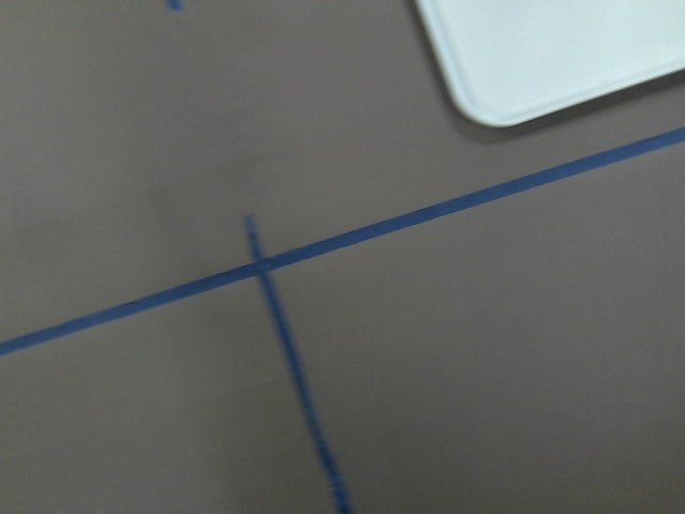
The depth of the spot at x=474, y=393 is 14.1 inches.
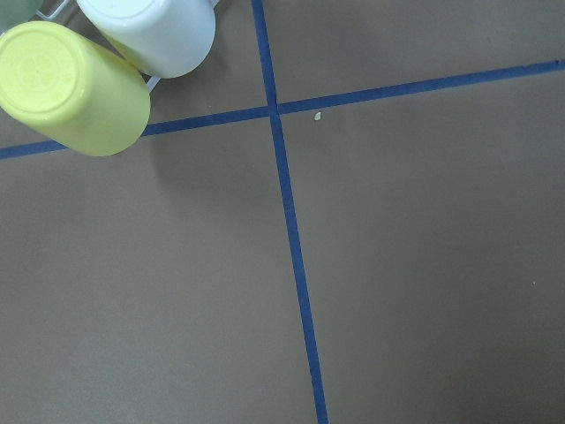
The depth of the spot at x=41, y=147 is 15.0 inches.
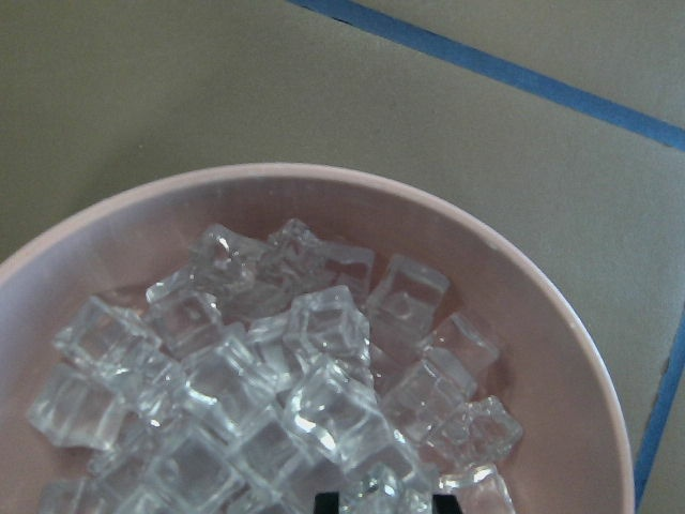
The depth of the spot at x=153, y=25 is 8.3 inches.
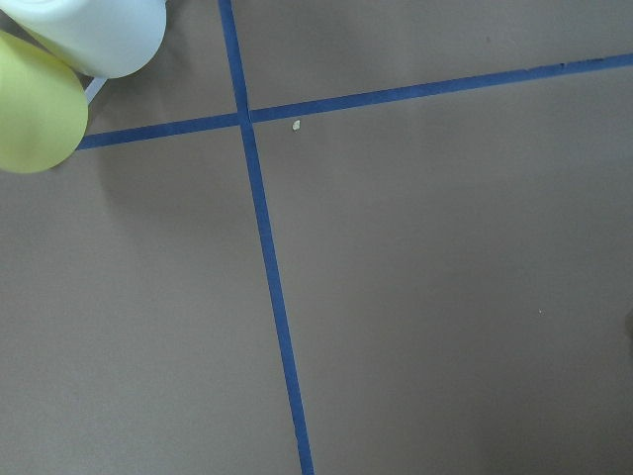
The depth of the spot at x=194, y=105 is 14.2 inches.
